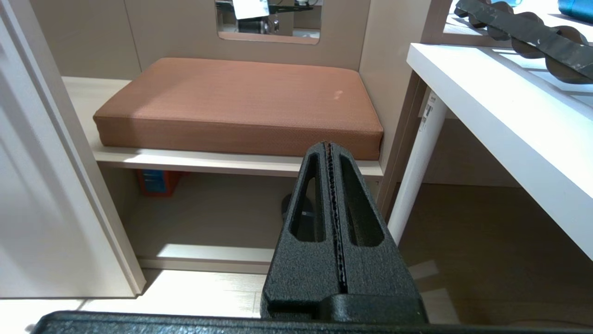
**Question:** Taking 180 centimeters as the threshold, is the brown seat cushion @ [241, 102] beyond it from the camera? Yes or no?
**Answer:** no

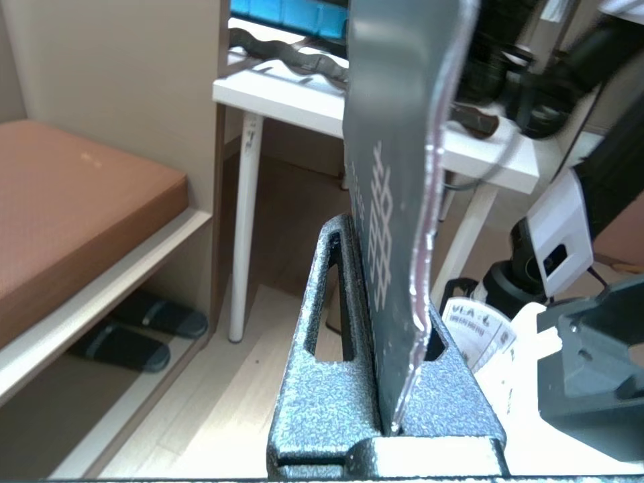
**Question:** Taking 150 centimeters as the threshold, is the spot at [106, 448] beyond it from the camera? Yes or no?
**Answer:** no

